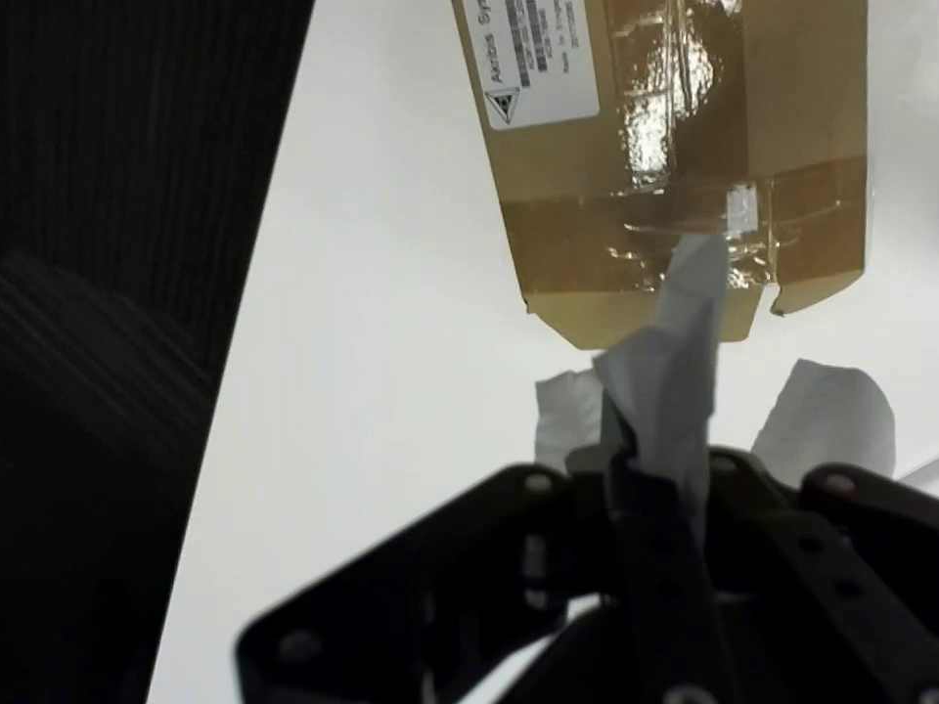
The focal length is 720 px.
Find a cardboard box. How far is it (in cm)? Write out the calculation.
Position in the image: (675, 109)
Endpoints: (493, 174), (866, 172)
Size in pixels = √((866 − 493)² + (174 − 172)²) = 373 px
Real size ≈ 15.8 cm
Depth = focal length × real size / size in pixels = 720 × 15.8 / 373 = 30.5 cm
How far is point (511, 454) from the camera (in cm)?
47.3
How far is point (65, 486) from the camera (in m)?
1.726
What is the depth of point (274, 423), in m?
0.493
